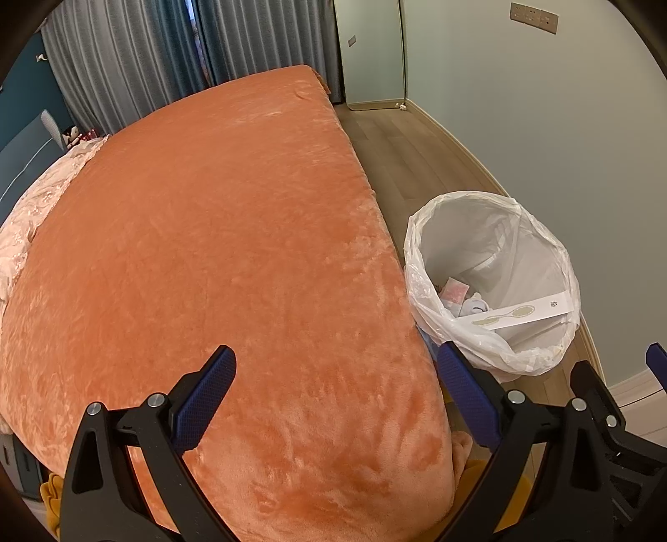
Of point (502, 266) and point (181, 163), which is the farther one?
point (181, 163)

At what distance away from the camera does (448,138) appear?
1304 millimetres

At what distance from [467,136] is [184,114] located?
1.420m

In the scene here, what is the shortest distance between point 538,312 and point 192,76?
7.287 feet

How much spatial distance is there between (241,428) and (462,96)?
159.7 centimetres

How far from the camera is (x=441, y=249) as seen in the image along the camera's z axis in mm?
388

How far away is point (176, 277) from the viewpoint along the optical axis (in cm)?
31.9

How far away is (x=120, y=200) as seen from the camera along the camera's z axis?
48.5cm

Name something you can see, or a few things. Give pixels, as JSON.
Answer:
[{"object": "small doll", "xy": [71, 134]}]

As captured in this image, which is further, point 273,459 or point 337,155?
point 337,155

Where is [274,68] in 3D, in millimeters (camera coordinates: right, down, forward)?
(-443, -1484, 1405)

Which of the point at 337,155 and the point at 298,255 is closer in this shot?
the point at 298,255

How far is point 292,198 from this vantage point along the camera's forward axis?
1.248 feet

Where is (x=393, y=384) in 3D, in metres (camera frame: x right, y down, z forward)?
(0.056, 0.107, 0.223)

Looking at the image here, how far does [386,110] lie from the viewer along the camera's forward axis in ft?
5.538

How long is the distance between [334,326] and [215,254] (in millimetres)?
199

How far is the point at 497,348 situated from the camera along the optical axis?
194 millimetres

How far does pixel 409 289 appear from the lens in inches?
9.44
